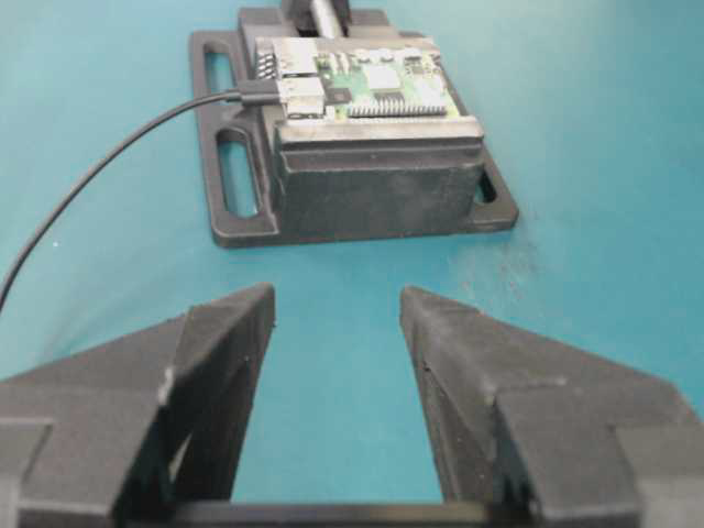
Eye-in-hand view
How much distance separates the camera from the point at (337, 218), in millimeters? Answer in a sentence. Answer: The camera sees the point at (337, 218) at a depth of 358 millimeters.
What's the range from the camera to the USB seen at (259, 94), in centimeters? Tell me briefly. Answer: The USB seen at (259, 94) sits 33.6 centimeters from the camera.
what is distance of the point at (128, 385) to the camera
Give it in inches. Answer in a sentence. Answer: In camera coordinates, the point at (128, 385) has a depth of 3.2 inches.
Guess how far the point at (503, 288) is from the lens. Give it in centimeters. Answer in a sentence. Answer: Measured from the camera, the point at (503, 288) is 36.0 centimeters away.
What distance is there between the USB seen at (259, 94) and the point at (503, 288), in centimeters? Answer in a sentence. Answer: The actual distance between the USB seen at (259, 94) and the point at (503, 288) is close to 15.3 centimeters.
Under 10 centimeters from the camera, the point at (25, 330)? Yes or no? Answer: no
